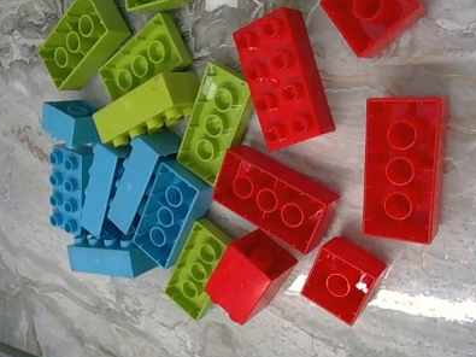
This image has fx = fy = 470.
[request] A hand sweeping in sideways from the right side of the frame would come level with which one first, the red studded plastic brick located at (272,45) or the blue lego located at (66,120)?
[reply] the red studded plastic brick
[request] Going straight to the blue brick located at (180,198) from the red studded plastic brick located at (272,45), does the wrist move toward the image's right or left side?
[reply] left
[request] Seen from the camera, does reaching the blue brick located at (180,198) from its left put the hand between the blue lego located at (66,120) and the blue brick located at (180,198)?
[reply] yes
